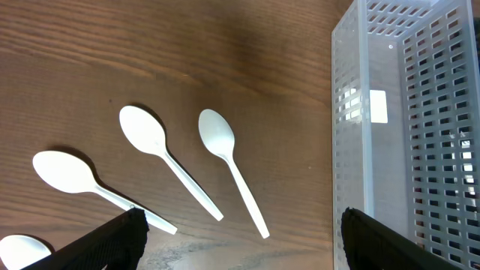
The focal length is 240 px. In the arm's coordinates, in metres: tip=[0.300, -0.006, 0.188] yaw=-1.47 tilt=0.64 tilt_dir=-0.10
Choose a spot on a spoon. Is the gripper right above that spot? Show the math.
Spoon: pixel (62, 169)
Spot straight below the gripper: (216, 191)
Error right in the image ≈ -0.170 m
Error up in the image ≈ 0.022 m
Image right, in the arm's axes = (cos(yaw), sin(yaw)) = (cos(-1.47), sin(-1.47)) = (0.101, -0.995)
Image up, in the arm's axes = (-sin(yaw), cos(yaw)) = (0.995, 0.101)
Move = error right × image right + error up × image up = -0.170 × (0.101, -0.995) + 0.022 × (0.995, 0.101) = (0.005, 0.171) m
Goal = tip + move = (0.300, -0.006) + (0.005, 0.171) = (0.305, 0.165) m
Distance to move = √(0.005² + 0.171²) = 0.171 m
Lined up (within 0.02 m)? 0.171 ≥ 0.02, so no
